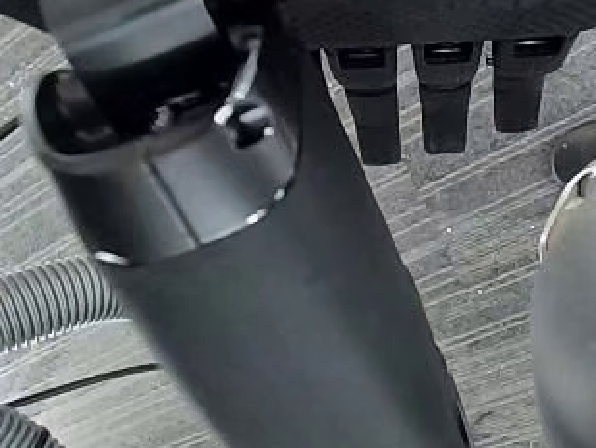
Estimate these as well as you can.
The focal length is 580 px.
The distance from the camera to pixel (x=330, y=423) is 7.4 cm.
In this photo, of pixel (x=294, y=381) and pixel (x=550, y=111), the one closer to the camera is pixel (x=294, y=381).
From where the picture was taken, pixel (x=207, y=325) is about 6.4 cm away.
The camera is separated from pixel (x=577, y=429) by 11.3 cm.
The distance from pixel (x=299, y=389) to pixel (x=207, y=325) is 1.4 cm.
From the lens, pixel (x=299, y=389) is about 7.0 cm away.
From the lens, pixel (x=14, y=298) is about 38.2 cm away.
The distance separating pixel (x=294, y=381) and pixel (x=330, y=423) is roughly 0.9 cm.
